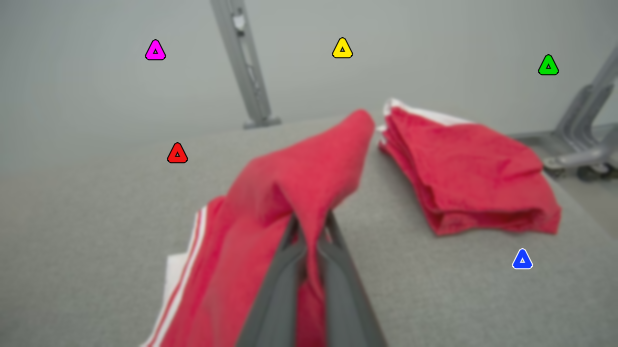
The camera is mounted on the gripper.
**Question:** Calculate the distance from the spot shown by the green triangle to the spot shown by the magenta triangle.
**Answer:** ~40.3 inches

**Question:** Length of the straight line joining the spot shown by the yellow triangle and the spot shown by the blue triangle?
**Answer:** ~22.4 inches

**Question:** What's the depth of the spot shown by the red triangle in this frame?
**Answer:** ~15.5 inches

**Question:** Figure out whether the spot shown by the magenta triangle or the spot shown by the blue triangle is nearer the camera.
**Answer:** the spot shown by the blue triangle

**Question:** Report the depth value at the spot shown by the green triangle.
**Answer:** ~24.5 inches

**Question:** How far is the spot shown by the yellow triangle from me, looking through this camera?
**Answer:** ~22.8 inches

